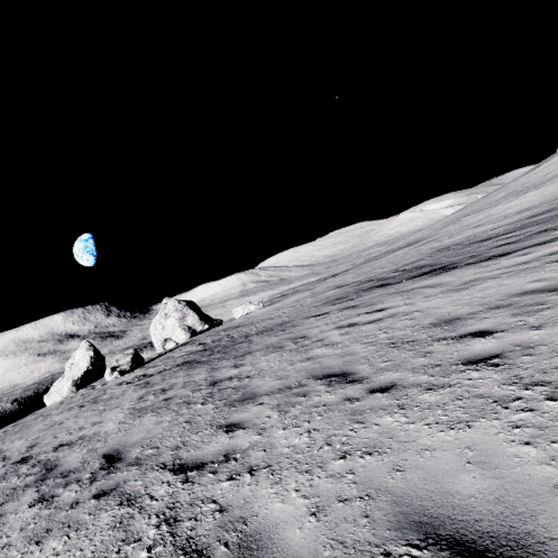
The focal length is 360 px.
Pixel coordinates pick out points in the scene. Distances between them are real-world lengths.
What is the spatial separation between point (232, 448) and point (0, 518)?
397 centimetres

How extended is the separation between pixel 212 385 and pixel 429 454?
6036 millimetres

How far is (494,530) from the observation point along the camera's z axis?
2.33 meters

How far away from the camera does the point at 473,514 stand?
2.49 m

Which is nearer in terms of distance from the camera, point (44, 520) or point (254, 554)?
point (254, 554)

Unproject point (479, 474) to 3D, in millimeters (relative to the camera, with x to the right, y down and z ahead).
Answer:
(1604, 1580, 2853)

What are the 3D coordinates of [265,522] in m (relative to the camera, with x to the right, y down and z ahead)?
(-0.12, 2.20, 3.04)

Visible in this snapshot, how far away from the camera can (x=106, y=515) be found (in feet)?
13.0

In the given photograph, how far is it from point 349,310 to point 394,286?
2.46 m

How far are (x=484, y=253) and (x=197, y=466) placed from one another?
39.7 ft

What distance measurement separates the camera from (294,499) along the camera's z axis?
3.23 meters

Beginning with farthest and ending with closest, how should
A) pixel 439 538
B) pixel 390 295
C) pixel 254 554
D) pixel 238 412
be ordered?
1. pixel 390 295
2. pixel 238 412
3. pixel 254 554
4. pixel 439 538

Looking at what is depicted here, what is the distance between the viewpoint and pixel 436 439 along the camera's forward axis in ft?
11.4

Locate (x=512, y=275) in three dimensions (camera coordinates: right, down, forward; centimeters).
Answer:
(525, -2, 851)

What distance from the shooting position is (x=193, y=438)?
546cm

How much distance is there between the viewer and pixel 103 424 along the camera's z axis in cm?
860

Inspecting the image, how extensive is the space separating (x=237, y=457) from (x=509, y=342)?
3.99m

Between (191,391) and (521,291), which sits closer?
(521,291)

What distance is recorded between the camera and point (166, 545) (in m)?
3.13

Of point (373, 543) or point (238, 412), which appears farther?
point (238, 412)

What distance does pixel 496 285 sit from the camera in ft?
26.7

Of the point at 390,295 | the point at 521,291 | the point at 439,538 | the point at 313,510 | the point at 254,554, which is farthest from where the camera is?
the point at 390,295

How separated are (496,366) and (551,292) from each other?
2913mm
